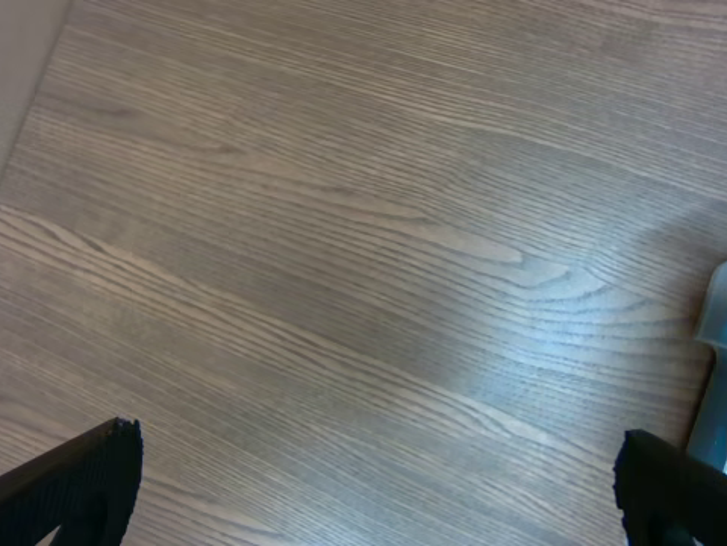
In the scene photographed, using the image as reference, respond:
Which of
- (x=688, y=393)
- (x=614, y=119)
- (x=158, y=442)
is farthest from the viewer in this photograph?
(x=158, y=442)

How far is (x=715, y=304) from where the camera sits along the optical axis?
0.34m

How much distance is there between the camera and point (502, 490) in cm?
37.8

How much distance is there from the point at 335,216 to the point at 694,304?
0.29m

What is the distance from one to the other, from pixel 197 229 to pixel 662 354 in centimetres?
39.5

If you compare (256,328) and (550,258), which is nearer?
(550,258)

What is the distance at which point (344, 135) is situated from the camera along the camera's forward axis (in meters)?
0.42

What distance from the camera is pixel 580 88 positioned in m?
0.39

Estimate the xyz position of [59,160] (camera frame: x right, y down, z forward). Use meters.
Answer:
(-0.288, -0.107, 0.471)

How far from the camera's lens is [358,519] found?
395 mm

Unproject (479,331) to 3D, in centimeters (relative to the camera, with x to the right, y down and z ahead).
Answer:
(9.3, 4.7, 39.1)

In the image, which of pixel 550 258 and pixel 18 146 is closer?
pixel 550 258

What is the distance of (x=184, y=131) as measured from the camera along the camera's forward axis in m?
0.45

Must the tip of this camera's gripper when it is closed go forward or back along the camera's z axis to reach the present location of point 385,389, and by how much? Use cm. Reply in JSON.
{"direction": "forward", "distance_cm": 30.5}

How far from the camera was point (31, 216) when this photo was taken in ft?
1.55

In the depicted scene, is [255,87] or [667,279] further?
[255,87]

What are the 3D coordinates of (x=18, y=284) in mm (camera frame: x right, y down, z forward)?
(-324, 11, 468)

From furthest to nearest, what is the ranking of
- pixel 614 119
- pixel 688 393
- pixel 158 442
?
pixel 158 442, pixel 614 119, pixel 688 393

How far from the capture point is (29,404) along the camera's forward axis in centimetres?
45.6

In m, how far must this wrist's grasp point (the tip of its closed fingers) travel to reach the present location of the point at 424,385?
0.31

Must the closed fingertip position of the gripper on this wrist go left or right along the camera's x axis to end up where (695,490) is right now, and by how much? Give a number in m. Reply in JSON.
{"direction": "right", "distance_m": 0.047}

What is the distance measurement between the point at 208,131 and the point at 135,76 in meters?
0.10

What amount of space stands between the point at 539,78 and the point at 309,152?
0.660ft

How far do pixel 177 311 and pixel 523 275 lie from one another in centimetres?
29.6

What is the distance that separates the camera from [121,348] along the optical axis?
1.457 feet

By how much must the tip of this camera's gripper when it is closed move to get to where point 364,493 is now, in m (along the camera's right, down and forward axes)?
(-0.001, 0.144, 0.301)

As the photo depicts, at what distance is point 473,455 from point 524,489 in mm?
46
